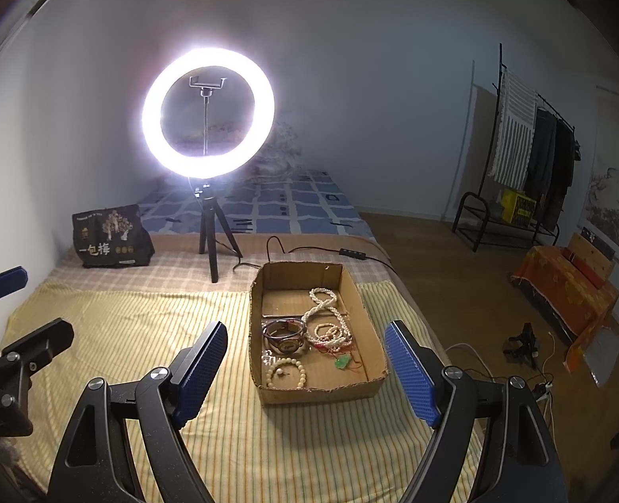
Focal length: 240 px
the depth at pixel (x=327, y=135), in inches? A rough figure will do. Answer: It's 62 in away.
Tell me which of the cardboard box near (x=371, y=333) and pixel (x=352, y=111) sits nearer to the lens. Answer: The cardboard box near (x=371, y=333), it seems.
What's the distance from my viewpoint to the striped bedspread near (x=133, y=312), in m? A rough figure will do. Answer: Somewhere near 0.37 m.
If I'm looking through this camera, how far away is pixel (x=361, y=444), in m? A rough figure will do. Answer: Approximately 0.23 m.
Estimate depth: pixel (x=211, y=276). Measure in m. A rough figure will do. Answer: 0.50 m or so.
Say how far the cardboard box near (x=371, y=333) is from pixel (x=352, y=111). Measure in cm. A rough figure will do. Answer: Roughly 162 cm.
